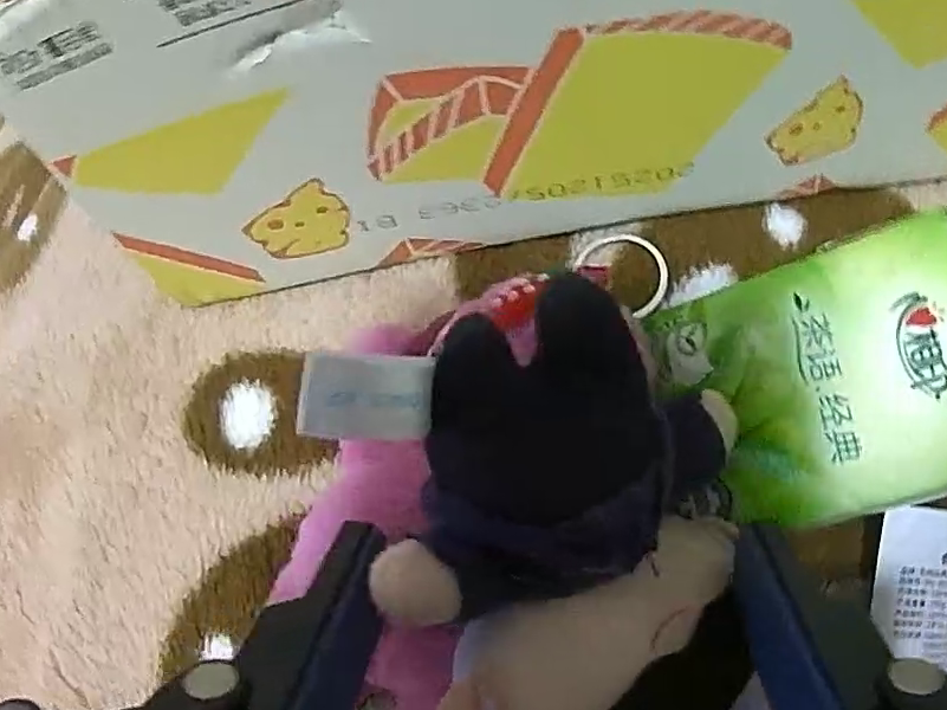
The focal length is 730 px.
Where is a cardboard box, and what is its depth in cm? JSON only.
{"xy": [338, 11], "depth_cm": 11.4}
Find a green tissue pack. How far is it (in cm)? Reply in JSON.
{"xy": [877, 369], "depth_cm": 12.5}
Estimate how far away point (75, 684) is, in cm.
15.5
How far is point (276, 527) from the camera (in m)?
0.168
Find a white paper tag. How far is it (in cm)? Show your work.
Pixel: (351, 395)
Edges: (300, 395), (430, 400)
Apparent size = √((430 − 300)² + (400 − 395)²) = 130 px
Physical size ≈ 1.9 cm
Distance from the camera = focal length × physical size / apparent size = 730 × 1.9 / 130 = 10.7 cm
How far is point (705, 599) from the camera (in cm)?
10.6
